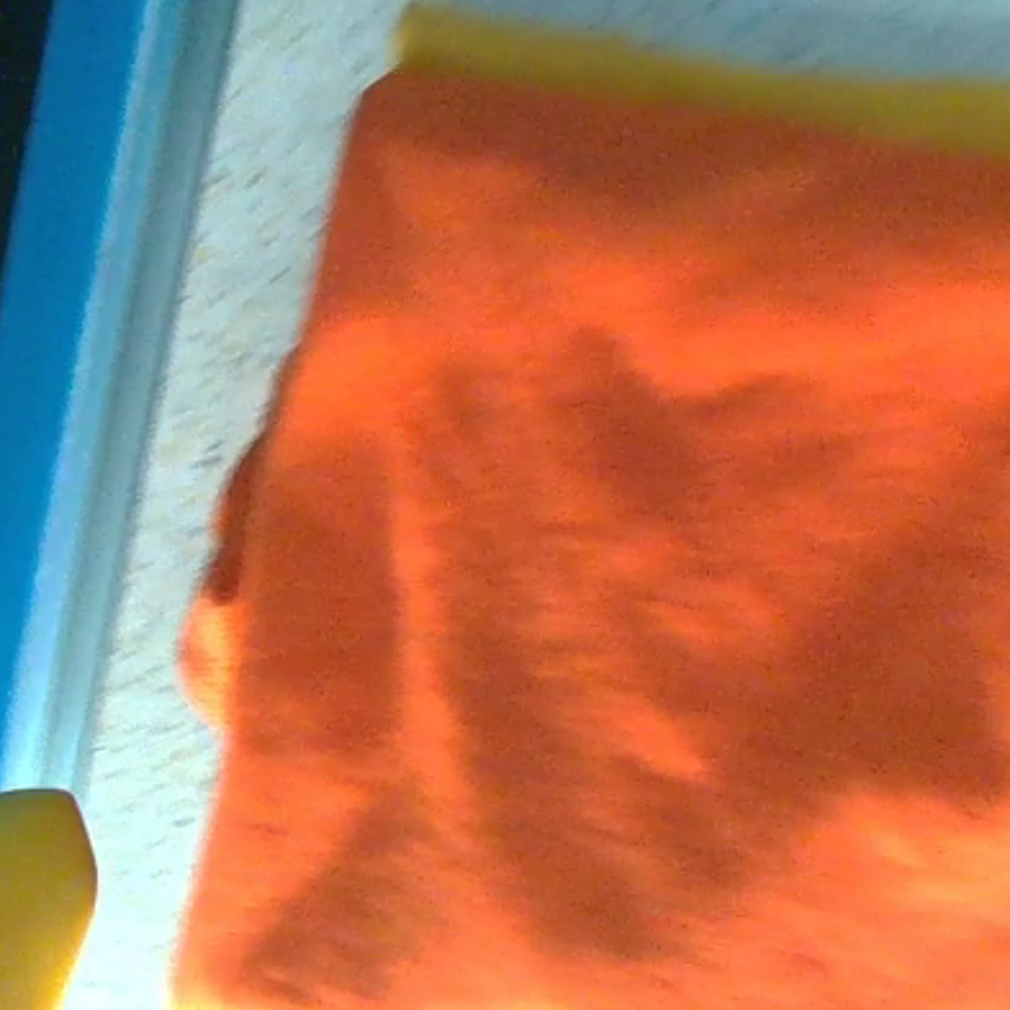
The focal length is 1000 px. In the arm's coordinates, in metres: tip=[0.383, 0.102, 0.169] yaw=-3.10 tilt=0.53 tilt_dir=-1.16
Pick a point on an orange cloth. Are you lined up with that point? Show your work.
Orange cloth: at (749, 517)
Going straight down, the gripper lands at: (688, 680)
Error right in the picture ~ 0.010 m
Error up in the picture ~ 0.030 m
Picture right, in the arm's axes = (cos(yaw), sin(yaw)) = (cos(-3.10), sin(-3.10)) = (-0.999, -0.042)
Picture up, in the arm's axes = (-sin(yaw), cos(yaw)) = (0.042, -0.999)
Move = error right * picture right + error up * picture up = 0.010 * (-0.999, -0.042) + 0.030 * (0.042, -0.999) = (-0.009, -0.030) m
Target = tip + move = (0.383, 0.102) + (-0.009, -0.030) = (0.374, 0.072) m
Length of the move = sqrt((-0.009)**2 + (-0.030)**2) = 0.031 m
Lined up (within 0.02 m)? 0.031 >= 0.02, so no
